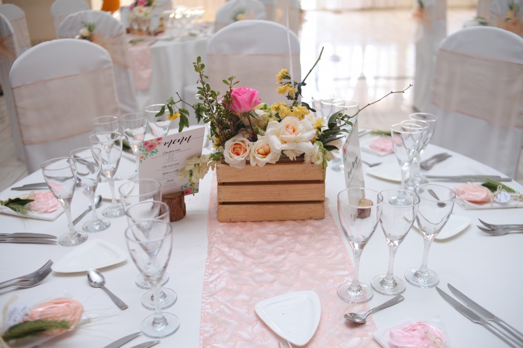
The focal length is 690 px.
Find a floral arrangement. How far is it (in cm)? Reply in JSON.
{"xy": [259, 125], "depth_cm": 145.3}
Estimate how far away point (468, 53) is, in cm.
211.8
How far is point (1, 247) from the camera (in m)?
1.37
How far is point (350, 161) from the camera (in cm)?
142.3
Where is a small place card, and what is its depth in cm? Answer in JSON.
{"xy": [353, 158], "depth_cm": 142.9}
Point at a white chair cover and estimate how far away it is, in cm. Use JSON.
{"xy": [61, 96], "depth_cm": 208.8}
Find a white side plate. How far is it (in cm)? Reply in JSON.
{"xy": [90, 257], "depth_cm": 133.2}
